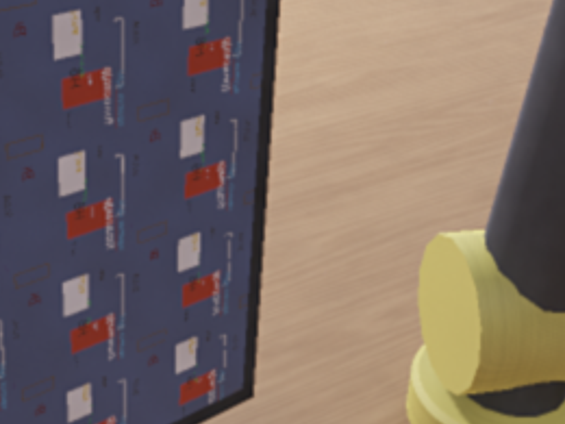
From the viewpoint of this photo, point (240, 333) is 593 millimetres away.
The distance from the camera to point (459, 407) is 726 millimetres.
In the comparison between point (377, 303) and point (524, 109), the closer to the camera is point (524, 109).
